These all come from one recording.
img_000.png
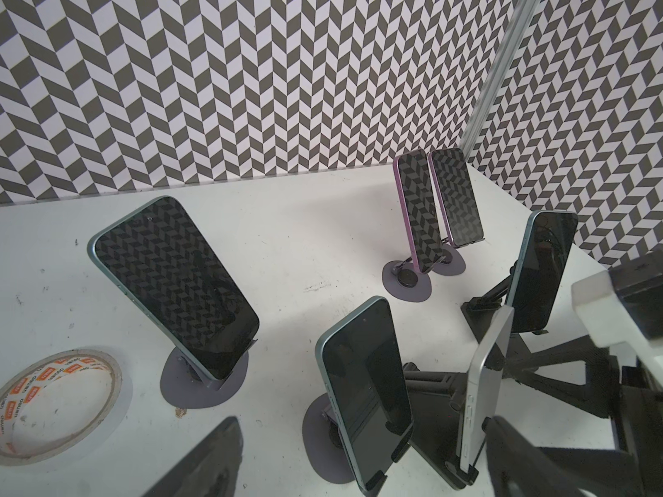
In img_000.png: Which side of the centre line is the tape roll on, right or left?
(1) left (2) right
(1) left
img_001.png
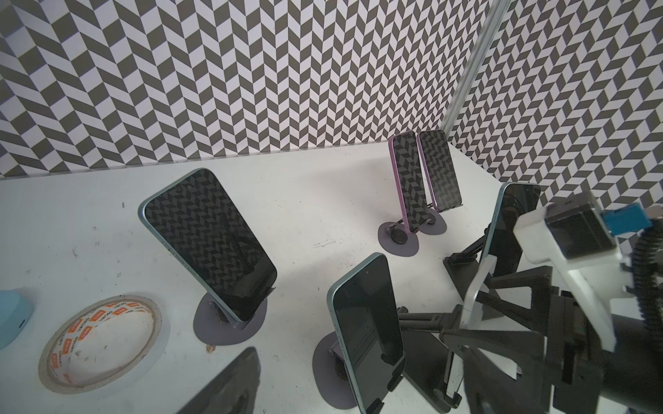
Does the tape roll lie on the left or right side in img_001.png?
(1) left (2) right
(1) left
